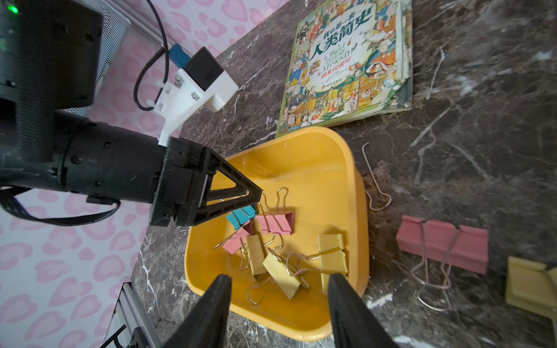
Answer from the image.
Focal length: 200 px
Q: how far till the fingertips are even with the pink binder clip at column 277, row 221
Roughly is fine. Write numbers in words.
A: thirteen centimetres
